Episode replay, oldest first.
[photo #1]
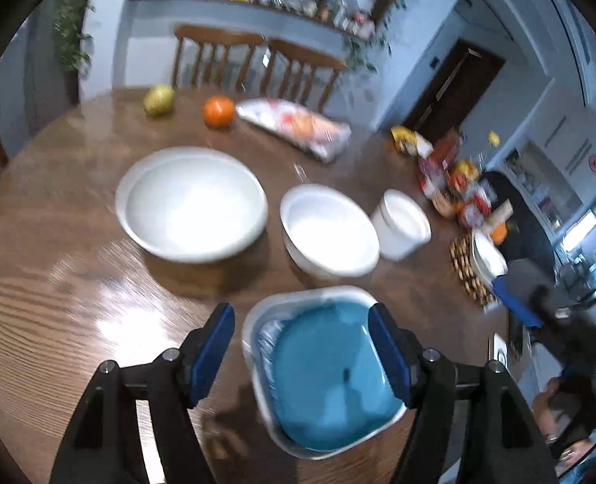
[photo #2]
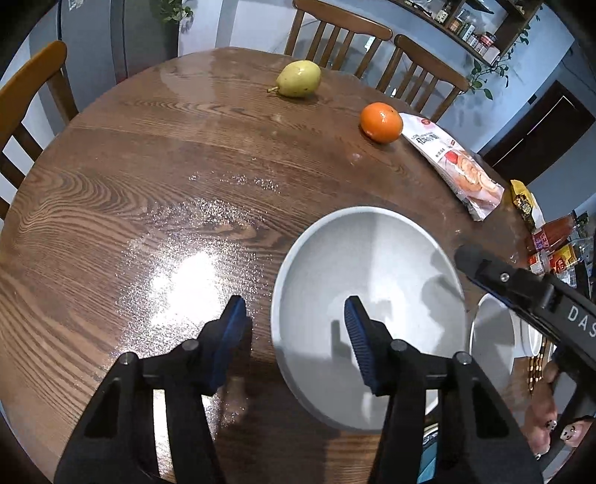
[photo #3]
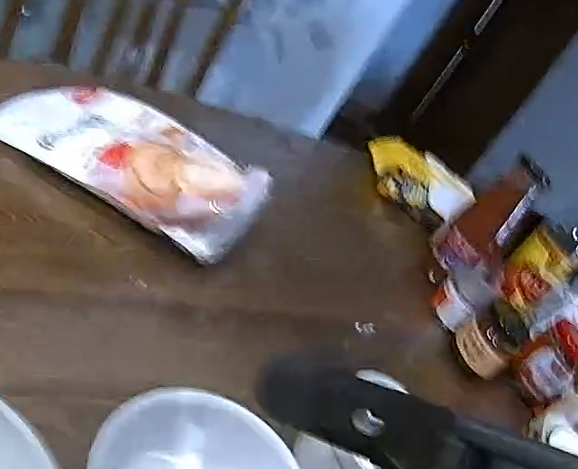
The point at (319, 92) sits 1684mm from the camera.
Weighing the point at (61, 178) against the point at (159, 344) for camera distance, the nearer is the point at (159, 344).
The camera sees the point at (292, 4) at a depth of 1437mm.
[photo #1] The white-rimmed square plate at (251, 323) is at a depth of 185mm.
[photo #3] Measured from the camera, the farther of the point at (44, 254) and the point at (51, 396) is the point at (44, 254).
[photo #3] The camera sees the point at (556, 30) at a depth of 2815mm.
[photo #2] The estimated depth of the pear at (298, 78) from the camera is 237mm.
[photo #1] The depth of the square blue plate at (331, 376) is 181mm.
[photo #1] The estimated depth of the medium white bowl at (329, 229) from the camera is 302mm.
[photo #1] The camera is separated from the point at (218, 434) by 133mm.
